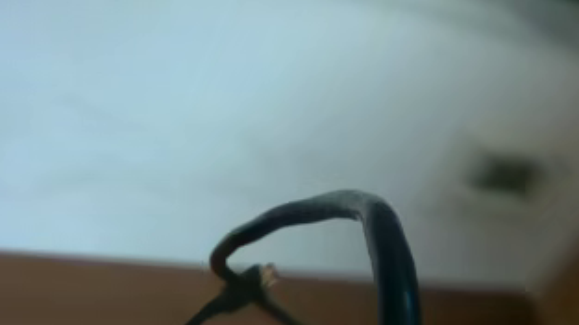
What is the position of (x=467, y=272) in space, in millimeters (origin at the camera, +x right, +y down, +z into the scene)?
(234, 145, 761)

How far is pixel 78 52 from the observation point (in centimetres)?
49.8

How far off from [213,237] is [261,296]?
0.299 feet

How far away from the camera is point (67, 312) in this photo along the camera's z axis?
62.5 centimetres

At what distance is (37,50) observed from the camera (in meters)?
0.495

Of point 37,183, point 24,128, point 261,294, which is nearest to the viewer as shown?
point 24,128

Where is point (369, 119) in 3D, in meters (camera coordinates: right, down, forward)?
(0.075, -0.040, 0.561)

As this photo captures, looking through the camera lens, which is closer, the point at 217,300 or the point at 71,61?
the point at 71,61

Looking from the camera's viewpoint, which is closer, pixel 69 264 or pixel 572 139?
pixel 572 139

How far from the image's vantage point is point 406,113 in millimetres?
560

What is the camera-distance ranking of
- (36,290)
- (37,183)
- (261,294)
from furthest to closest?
(261,294) > (36,290) > (37,183)

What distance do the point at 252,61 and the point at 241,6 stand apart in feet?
0.164

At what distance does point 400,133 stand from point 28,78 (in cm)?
31.3

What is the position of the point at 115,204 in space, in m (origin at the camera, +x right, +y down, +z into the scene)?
(-0.164, 0.042, 0.619)

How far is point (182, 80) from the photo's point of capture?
1.706 feet

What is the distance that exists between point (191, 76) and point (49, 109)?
0.387ft

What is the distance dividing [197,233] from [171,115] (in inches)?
6.39

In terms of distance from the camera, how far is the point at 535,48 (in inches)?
20.38

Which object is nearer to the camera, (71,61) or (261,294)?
(71,61)

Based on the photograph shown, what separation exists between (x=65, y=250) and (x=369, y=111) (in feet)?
1.134

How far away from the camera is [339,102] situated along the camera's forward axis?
0.545m

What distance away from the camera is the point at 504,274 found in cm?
77.4

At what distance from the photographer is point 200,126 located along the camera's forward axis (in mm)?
557
